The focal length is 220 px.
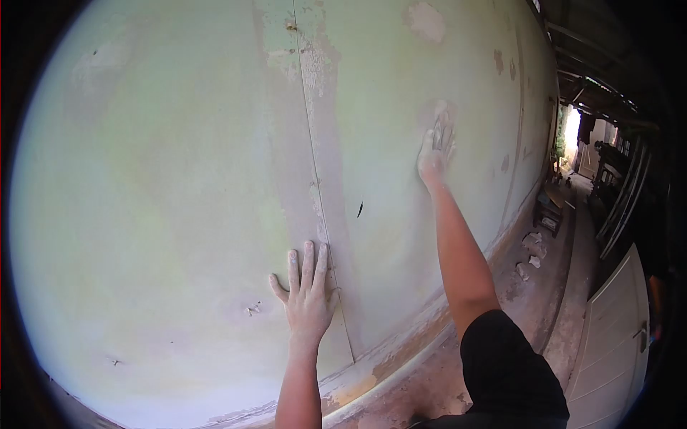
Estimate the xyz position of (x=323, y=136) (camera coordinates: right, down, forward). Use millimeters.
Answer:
(-36, -127, 308)

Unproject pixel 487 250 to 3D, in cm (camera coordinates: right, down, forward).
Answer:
(91.6, 19.0, 122.2)

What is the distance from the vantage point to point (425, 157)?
1.337 ft

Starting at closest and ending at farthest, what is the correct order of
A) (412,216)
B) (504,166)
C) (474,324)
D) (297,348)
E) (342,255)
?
(474,324)
(297,348)
(342,255)
(412,216)
(504,166)

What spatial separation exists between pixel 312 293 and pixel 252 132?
0.278 meters

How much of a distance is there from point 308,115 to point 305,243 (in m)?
0.204

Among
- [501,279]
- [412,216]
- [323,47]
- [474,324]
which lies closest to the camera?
[323,47]

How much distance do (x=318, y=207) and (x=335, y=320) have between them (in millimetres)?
321

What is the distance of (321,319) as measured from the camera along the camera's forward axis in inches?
14.50

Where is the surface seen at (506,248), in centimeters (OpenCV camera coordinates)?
(185.2, 32.2, 206.8)

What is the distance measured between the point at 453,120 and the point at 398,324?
2.326 ft

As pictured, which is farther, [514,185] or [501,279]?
[501,279]

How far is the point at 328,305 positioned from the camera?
397 mm

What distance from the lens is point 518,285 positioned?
5.378 ft

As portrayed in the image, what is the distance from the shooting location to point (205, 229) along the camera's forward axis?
0.851ft

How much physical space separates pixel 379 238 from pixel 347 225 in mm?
102

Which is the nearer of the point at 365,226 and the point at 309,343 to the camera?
the point at 309,343

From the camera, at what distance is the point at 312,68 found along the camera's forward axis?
9.83 inches

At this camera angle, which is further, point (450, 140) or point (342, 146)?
point (450, 140)

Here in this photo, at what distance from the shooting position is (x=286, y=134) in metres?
0.274

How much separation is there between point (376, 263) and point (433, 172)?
0.244m

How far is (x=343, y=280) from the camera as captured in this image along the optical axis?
0.467 m

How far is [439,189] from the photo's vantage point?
39.9 centimetres
